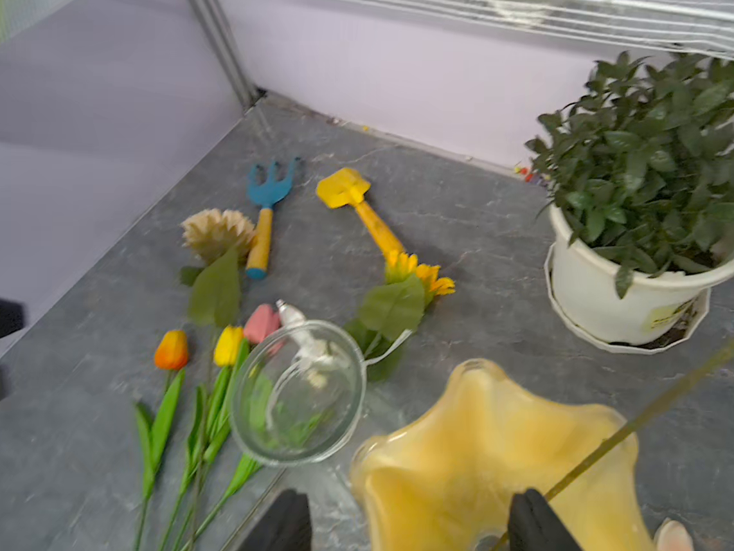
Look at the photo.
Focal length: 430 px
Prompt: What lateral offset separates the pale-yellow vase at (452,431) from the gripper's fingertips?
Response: 0.024 meters right

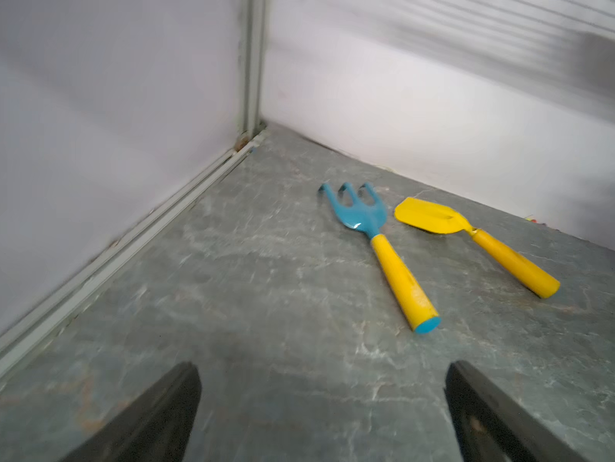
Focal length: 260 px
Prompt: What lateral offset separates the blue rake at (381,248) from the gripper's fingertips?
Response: 0.069 meters right

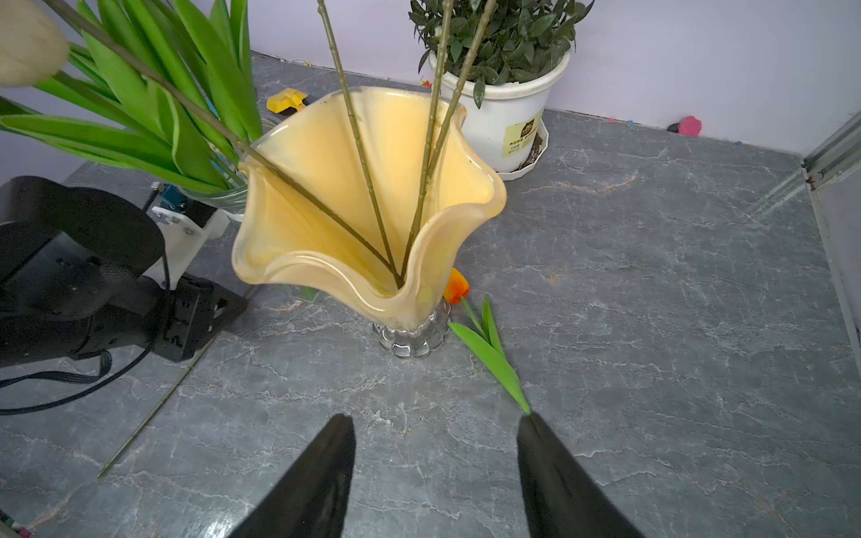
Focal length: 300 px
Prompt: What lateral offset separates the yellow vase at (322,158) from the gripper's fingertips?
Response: 0.075 meters left

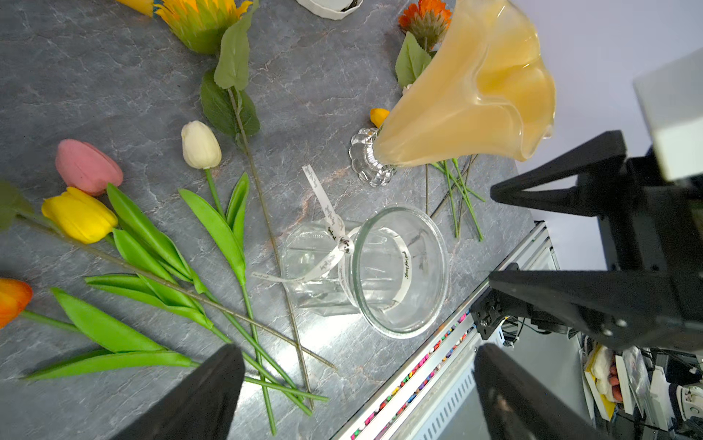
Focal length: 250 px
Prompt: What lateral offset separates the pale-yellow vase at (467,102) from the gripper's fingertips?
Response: 0.091 meters right

